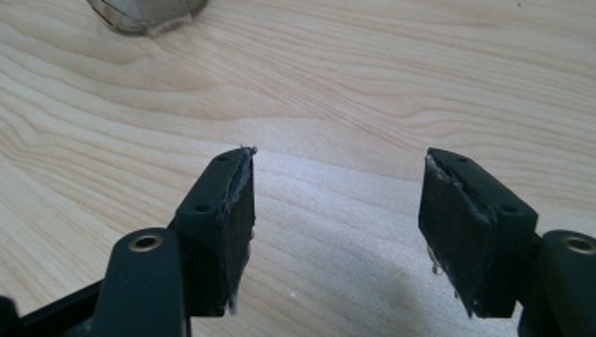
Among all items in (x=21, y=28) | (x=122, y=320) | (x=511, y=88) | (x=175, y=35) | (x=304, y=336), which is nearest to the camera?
(x=122, y=320)

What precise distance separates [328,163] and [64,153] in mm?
123

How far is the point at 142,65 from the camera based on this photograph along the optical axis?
0.203 meters

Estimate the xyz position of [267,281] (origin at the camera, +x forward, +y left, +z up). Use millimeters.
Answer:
(129, 11, -39)

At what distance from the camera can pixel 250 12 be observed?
0.220 meters

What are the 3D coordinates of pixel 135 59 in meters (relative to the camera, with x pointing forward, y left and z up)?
(0.207, 0.090, 0.061)

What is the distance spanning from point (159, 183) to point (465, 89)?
0.466 feet

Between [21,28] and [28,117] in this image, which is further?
[21,28]

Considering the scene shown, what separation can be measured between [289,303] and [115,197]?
0.086m

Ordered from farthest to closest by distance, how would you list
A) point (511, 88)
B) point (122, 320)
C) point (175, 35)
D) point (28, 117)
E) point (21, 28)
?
point (21, 28) → point (175, 35) → point (28, 117) → point (511, 88) → point (122, 320)

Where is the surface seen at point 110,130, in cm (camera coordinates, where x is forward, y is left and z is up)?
(17.8, 8.9, 1.8)

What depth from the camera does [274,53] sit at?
0.196 m

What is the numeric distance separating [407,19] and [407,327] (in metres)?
0.159

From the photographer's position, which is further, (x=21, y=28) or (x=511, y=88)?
(x=21, y=28)

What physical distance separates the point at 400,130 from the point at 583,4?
5.30 inches

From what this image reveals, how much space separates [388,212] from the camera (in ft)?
0.454

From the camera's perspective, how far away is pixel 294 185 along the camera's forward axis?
0.491ft

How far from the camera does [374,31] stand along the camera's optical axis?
0.648ft

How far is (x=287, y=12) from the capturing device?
8.49 inches

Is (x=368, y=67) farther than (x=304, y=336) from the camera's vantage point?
Yes

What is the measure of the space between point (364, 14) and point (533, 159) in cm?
11.9

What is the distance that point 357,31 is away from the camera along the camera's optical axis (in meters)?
0.199

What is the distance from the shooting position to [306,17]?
21.1 centimetres
